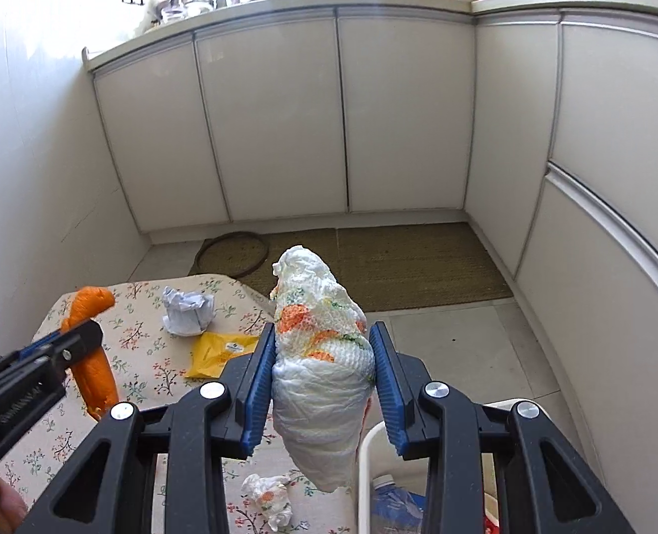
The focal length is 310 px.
Query: Is the small crumpled printed napkin seen at (269,494) less than 0.1 m from the camera?
[A] Yes
[B] No
Result: B
Query: Is the counter seen at (431,3) less than 1 m from the camera?
[A] Yes
[B] No
Result: A
Query: Is the round woven tray seen at (231,252) less than 1.4 m from the camera?
[A] No
[B] Yes
Result: B
Query: Is the crumpled printed paper napkin seen at (321,366) less than 0.23 m from the camera?
[A] Yes
[B] No
Result: A
Query: Is the white trash bin seen at (365,456) less than 0.13 m from the camera?
[A] Yes
[B] No
Result: B
